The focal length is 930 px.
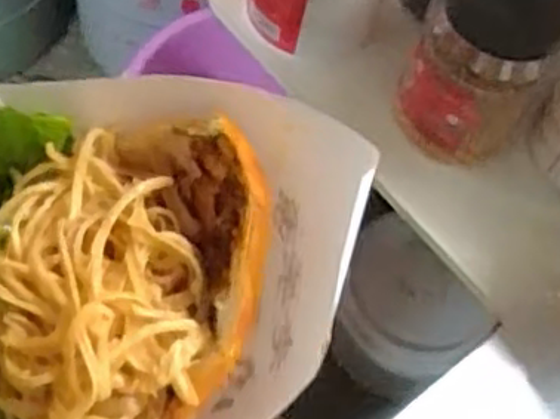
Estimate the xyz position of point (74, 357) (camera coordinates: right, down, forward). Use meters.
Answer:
(-0.051, 0.036, 0.230)

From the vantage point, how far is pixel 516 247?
691 millimetres

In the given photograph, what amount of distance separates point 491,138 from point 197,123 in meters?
0.498

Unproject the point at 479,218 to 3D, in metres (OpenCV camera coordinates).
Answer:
(0.150, 0.006, 0.716)

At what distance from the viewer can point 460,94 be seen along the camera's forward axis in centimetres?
67.9

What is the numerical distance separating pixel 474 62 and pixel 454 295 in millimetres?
698

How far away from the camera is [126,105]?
0.835ft

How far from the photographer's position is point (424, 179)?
73.4cm

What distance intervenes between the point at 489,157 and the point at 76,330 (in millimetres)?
554

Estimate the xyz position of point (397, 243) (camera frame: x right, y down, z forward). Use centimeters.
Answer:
(16.2, 4.6, 130.7)

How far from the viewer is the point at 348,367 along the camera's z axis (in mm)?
1203

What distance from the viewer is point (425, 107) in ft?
2.307

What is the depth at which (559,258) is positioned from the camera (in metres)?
0.677

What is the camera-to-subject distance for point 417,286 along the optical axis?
1319 millimetres

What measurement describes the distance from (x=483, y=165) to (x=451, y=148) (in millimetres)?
35

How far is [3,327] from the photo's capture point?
0.244 meters

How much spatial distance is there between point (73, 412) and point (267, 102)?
0.303 ft

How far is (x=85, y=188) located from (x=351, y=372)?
976 millimetres
